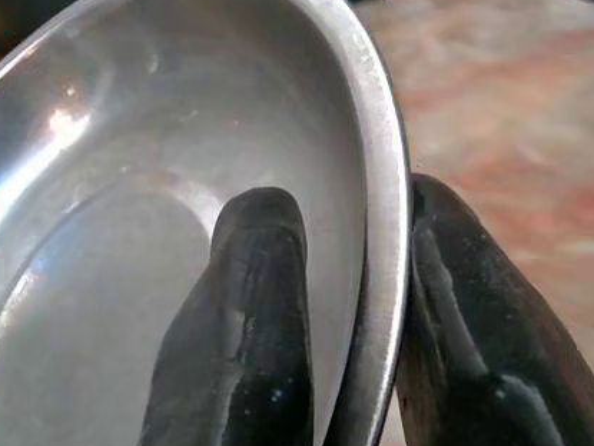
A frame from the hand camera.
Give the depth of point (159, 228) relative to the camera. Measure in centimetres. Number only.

15.4

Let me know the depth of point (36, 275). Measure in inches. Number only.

7.1

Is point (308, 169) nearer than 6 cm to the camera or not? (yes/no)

no

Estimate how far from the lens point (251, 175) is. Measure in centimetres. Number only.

14.0

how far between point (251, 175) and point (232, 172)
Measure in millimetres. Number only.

7

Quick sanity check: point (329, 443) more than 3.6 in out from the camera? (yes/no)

no

